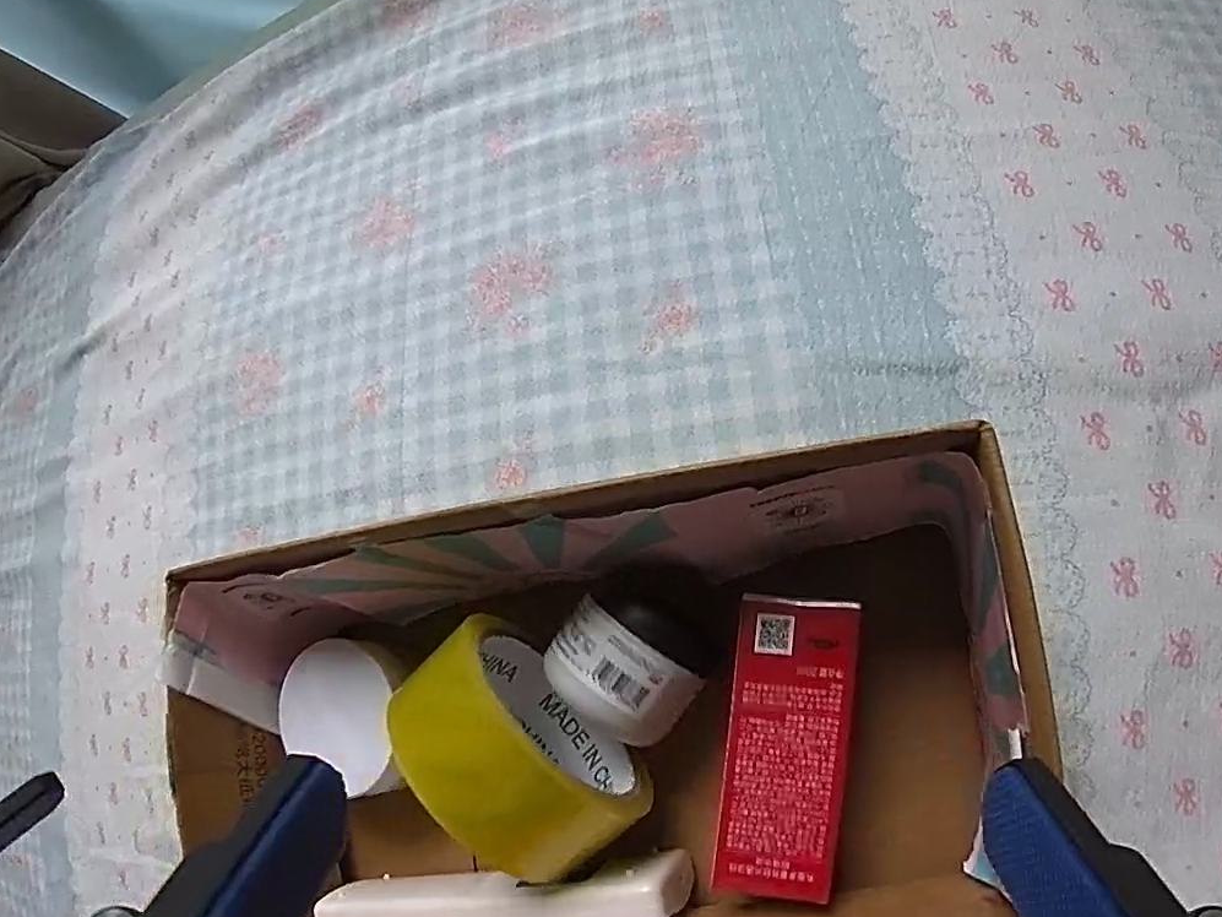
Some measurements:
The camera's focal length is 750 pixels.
**Question:** In the camera's image, would moving the white-lidded jar seen at (336, 714) straight to the left head it toward the barcode jar seen at (624, 677)?
**Answer:** no

**Question:** Which of the white-lidded jar seen at (336, 714) or the barcode jar seen at (624, 677) does not have the other one to its right, from the camera's view?
**Answer:** the barcode jar

